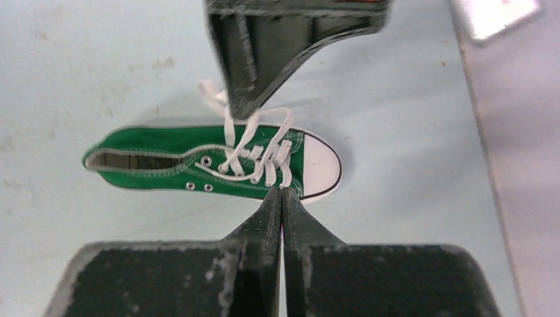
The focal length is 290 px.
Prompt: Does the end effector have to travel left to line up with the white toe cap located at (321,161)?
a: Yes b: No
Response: b

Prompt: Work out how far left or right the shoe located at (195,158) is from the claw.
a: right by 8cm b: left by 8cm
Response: b

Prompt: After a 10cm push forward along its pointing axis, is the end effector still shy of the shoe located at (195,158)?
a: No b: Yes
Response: a

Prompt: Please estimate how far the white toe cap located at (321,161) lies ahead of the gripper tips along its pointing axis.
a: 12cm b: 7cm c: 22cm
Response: a

